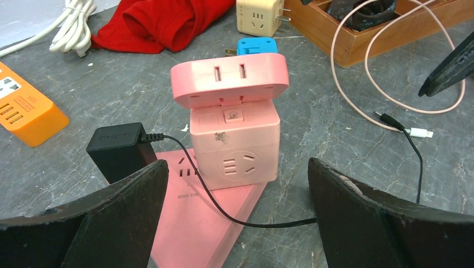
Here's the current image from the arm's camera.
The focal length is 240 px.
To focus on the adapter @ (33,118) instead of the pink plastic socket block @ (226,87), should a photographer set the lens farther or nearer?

farther

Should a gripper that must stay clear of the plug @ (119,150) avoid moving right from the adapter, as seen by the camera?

yes

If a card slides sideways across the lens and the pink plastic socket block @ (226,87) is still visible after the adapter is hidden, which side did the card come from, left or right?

left

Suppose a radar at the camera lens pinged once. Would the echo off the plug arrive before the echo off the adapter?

yes

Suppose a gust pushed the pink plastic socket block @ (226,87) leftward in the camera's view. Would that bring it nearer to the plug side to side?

yes

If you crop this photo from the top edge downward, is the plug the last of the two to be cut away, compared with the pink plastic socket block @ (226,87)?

yes

